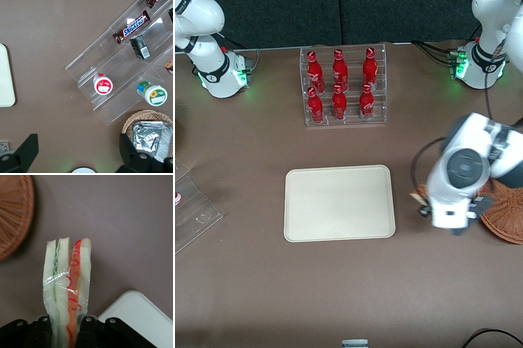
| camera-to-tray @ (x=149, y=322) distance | 36.6 cm. |
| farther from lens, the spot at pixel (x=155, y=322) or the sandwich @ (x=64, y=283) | The spot at pixel (x=155, y=322). |
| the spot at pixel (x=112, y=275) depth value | 35.7 cm. |
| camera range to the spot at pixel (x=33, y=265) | 36.9 cm. |
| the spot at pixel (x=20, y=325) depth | 10.6 cm. |
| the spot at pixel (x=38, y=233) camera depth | 35.2 cm. |
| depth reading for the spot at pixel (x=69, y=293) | 12.7 cm. |
